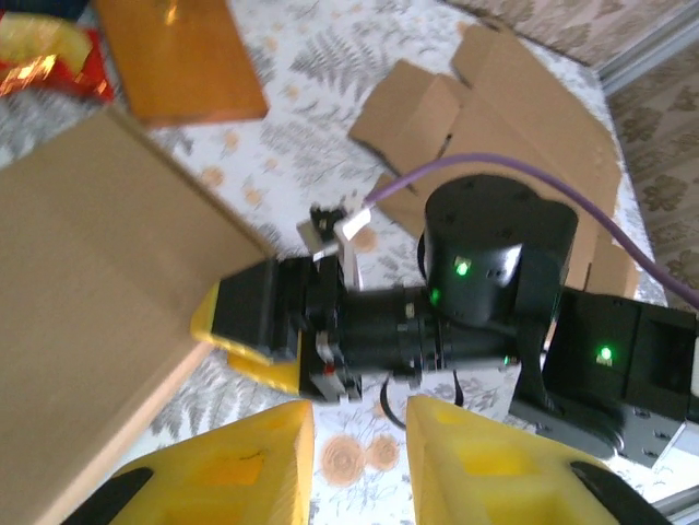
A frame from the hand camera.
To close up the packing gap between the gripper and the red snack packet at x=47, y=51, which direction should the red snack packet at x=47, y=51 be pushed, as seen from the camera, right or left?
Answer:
right
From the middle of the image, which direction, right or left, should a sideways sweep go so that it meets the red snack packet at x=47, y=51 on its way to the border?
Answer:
left
